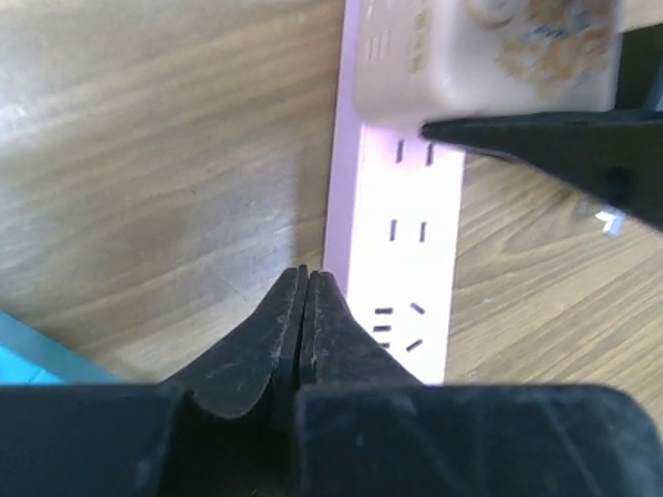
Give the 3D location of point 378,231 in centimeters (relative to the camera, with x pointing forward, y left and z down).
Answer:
(19.9, -1.6, -0.6)

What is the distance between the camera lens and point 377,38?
168 mm

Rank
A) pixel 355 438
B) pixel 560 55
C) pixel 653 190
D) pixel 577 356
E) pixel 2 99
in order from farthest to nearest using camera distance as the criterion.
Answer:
1. pixel 577 356
2. pixel 2 99
3. pixel 560 55
4. pixel 653 190
5. pixel 355 438

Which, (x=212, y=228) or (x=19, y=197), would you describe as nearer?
(x=19, y=197)

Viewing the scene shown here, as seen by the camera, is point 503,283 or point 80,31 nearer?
point 80,31

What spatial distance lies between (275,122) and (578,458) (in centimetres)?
18.8

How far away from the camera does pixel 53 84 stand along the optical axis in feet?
0.578

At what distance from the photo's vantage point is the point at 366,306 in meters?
0.201

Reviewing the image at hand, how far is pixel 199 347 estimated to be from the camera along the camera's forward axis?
207 millimetres

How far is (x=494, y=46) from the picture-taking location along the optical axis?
0.445ft

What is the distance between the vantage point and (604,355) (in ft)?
0.976

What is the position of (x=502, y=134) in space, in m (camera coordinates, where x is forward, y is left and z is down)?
(0.129, -0.039, -0.026)

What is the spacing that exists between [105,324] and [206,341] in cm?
3.5

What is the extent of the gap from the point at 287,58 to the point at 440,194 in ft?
0.245

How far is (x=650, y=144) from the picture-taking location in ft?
0.292

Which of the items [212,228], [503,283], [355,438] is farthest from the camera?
[503,283]

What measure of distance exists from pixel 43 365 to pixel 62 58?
0.093m

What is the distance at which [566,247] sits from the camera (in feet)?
0.907

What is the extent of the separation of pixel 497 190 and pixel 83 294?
17.3 cm

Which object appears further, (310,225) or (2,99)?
(310,225)

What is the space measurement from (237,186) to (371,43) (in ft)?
0.225

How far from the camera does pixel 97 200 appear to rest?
18.6 cm

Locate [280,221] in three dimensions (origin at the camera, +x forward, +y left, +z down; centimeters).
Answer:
(21.3, 1.9, -1.0)
